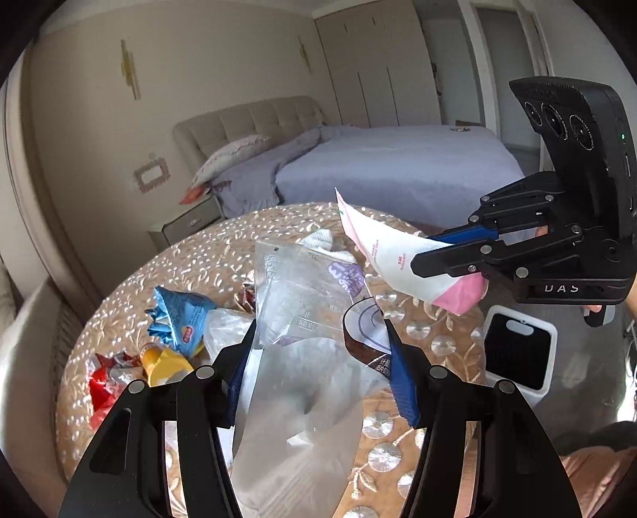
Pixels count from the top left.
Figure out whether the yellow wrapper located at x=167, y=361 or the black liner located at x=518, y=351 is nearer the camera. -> The yellow wrapper is the nearer one.
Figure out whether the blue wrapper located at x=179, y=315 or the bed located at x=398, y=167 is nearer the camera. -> The blue wrapper is the nearer one.
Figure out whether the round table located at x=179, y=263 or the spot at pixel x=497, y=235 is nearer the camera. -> The spot at pixel x=497, y=235 is the nearer one.
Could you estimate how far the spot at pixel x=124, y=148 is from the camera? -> 115.6 cm, roughly.
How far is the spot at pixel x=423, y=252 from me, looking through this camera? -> About 14.4 cm from the camera.
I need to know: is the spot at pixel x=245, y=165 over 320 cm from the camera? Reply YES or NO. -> NO
